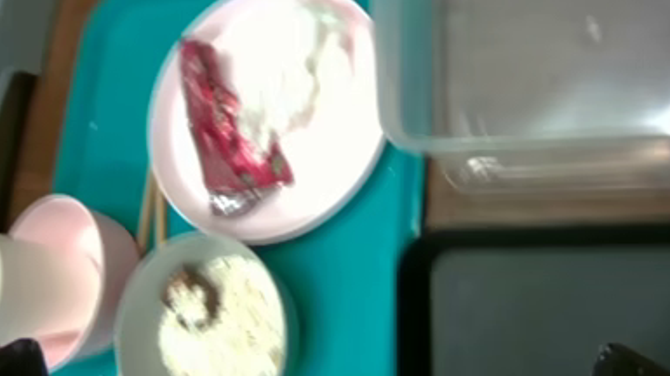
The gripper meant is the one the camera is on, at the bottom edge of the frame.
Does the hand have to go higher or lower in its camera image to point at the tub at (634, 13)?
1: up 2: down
1
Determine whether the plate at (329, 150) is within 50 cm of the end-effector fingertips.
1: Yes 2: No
1
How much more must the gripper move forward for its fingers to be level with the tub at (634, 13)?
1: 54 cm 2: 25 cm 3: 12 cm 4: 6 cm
2
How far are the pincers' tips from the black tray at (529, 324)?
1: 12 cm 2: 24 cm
2
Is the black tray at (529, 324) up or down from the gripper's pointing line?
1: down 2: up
1
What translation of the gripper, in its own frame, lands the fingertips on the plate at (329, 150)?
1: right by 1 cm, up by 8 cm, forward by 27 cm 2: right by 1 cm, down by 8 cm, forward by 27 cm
2
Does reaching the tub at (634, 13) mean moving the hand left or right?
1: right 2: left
1
